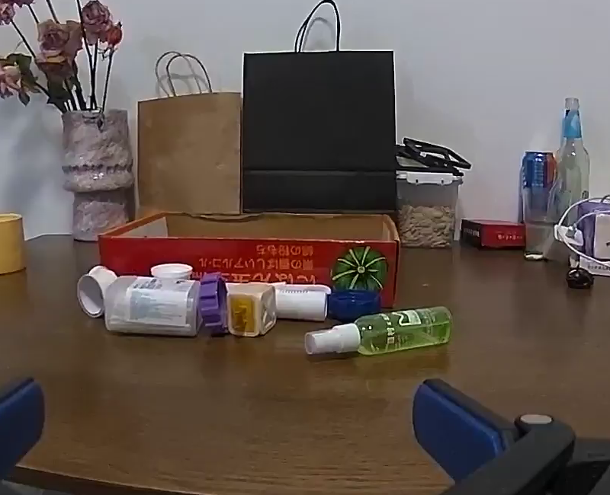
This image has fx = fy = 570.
[request] Tell me the distance between the camera and the spot at 303,469.
[reply] 0.29 meters
[request] Checking: how far is the table at 230,408 from the green spray bottle at 383,332?
[reply] 0.15 meters
[request] Out of the table at 230,408 and the white tube at 300,303, which one is the farther away?
[reply] the white tube
[request] Tell me how far into the scene the red box at 253,251 sits, measured from the camera.
[reply] 0.60 meters
[request] What distance is the small yellow-labelled bottle at 251,311 from the camera at?
[reply] 0.50 meters
[request] what depth is the big white bottle at 154,307 at
[reply] 0.48 meters
[request] I'd like the distance from the camera to the spot at 524,493.
[reply] 0.07 meters
[request] If you measured from the camera, would the purple cap at 213,303 or the spot at 158,173 be closer?
[reply] the purple cap at 213,303
